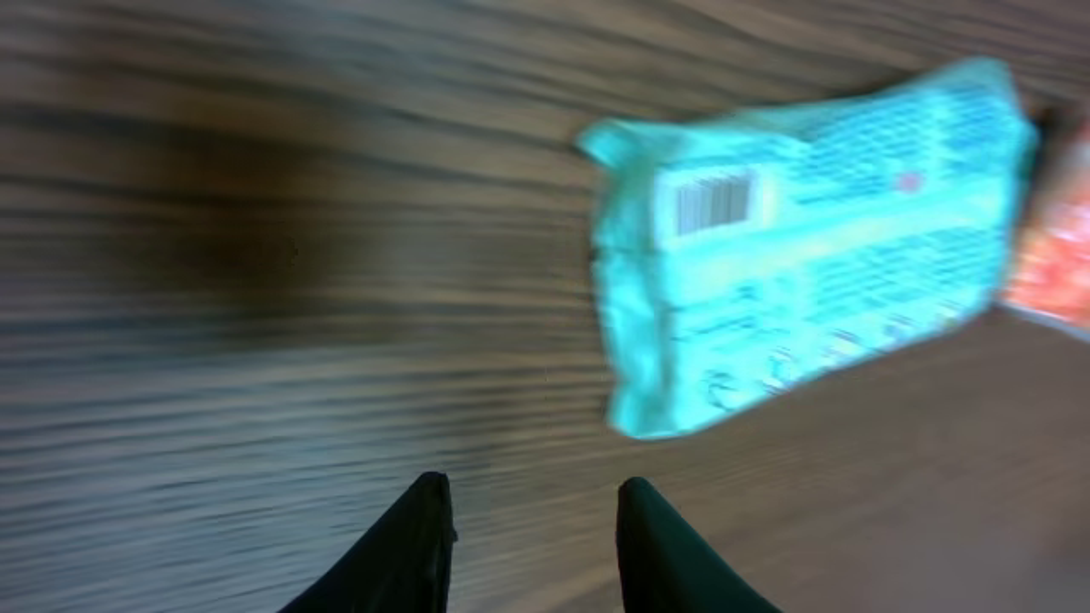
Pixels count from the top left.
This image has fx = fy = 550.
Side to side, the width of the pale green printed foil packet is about 7.3 cm.
